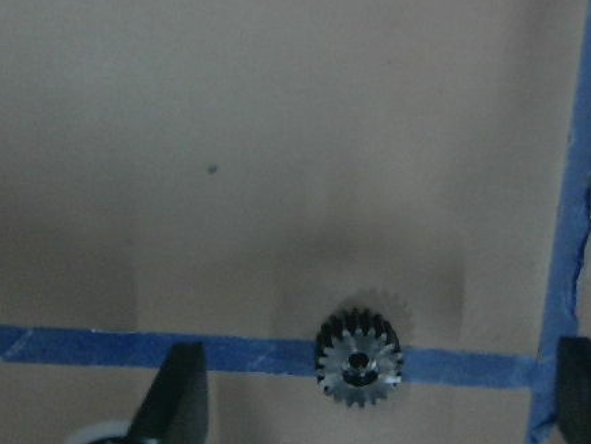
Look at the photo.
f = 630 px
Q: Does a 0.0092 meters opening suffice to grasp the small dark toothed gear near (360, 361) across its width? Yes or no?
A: no
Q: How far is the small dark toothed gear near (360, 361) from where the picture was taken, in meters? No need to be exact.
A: Close to 0.16 meters.
